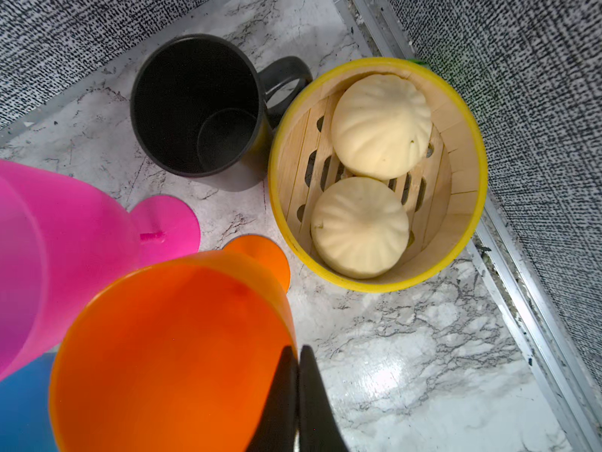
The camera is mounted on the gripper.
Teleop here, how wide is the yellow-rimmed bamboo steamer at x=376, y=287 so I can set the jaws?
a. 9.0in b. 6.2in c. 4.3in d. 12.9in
b. 6.2in
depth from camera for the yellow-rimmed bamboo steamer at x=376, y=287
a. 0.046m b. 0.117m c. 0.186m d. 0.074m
c. 0.186m
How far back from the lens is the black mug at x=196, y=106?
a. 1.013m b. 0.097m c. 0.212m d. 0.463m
c. 0.212m
